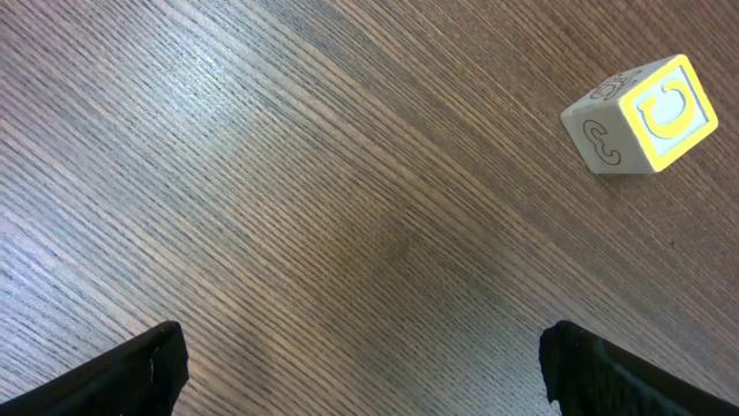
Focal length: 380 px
* **range to point (181, 267):** 13.8 cm.
* **lens-to-point (241, 203) distance:** 13.9 cm.
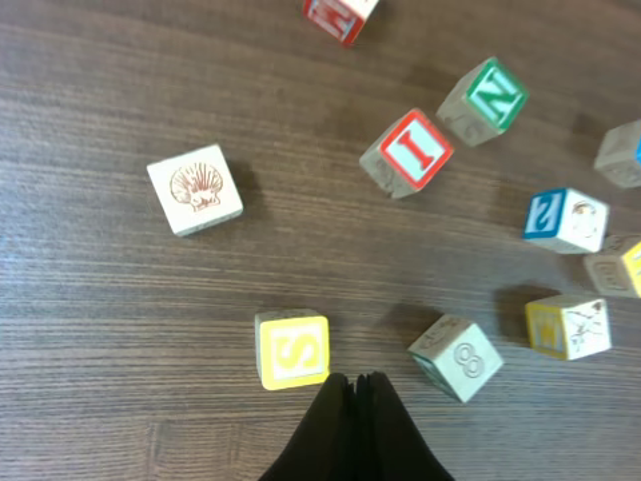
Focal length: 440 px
* **range to point (581, 294):** 26.1 cm.
* **lens-to-point (589, 437) distance:** 26.1 cm.
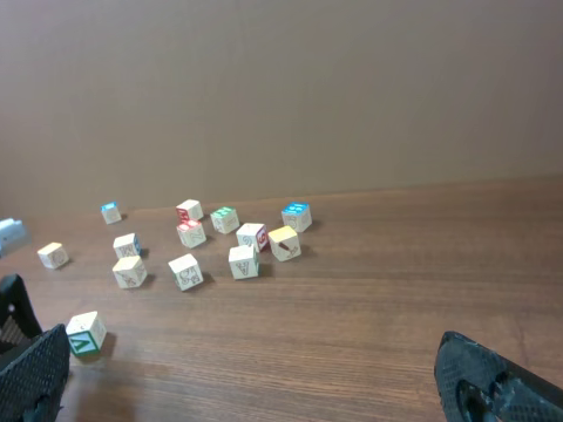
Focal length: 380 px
* **range to point (136, 87):** 62.5 cm.
* **lens-to-point (210, 360) distance:** 34.4 cm.
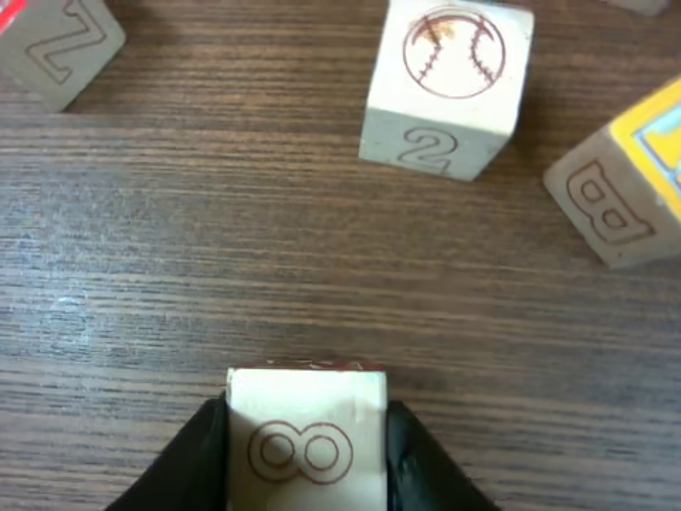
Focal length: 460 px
* **range to point (548, 78):** 12.9 cm.
* **lens-to-point (671, 442) distance:** 11.4 cm.
